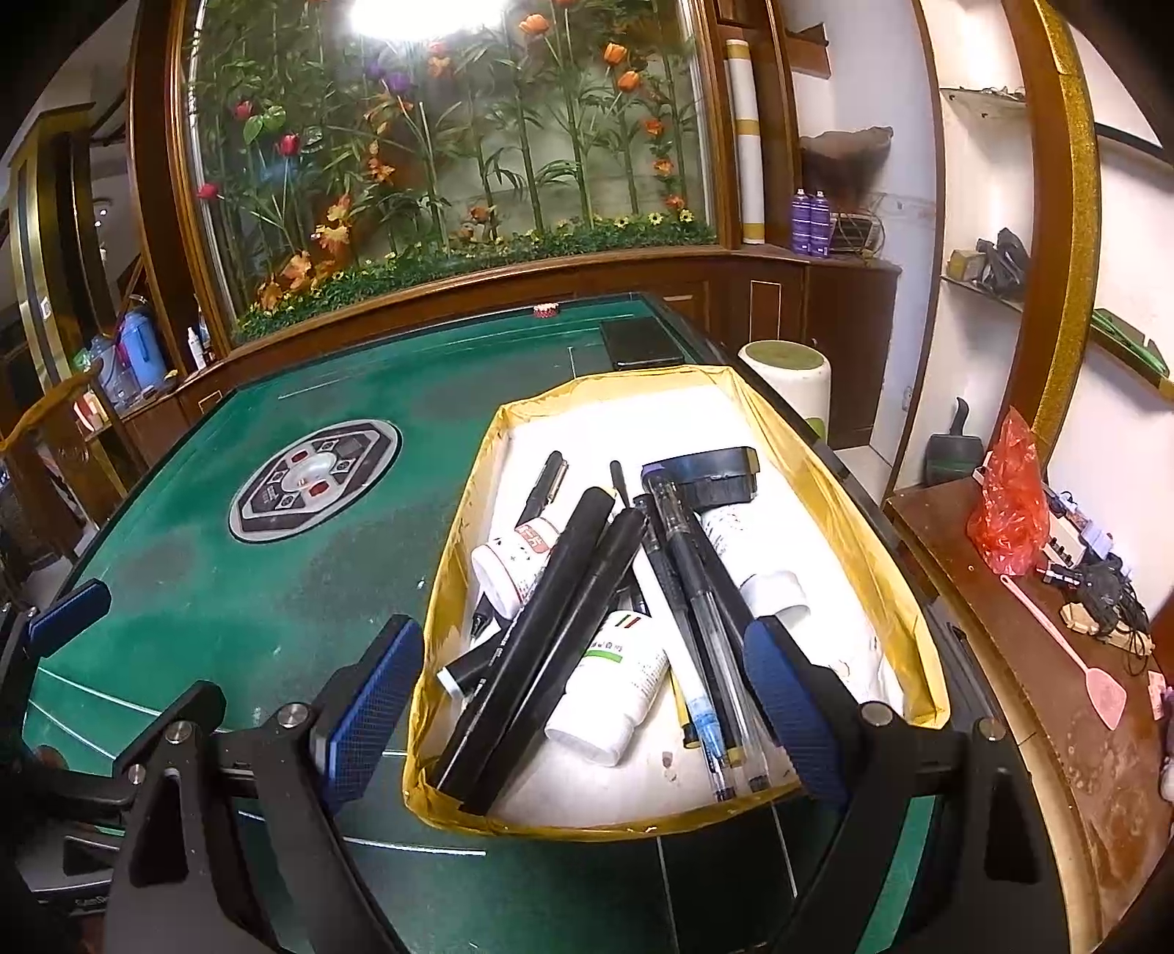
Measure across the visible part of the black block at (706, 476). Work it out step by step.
Physical span ≈ 2.9 cm
Edge pixels: (702, 452), (712, 509)
Apparent span = √((712 − 702)² + (509 − 452)²) = 58 px
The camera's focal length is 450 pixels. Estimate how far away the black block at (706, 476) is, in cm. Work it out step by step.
Distance = focal length × physical span / apparent span = 450 × 2.9 / 58 = 22.5 cm
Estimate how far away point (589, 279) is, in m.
1.254
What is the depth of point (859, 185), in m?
1.095
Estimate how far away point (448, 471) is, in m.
0.347
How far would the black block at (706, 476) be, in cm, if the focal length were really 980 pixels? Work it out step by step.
Distance = focal length × physical span / apparent span = 980 × 2.9 / 58 = 49.0 cm
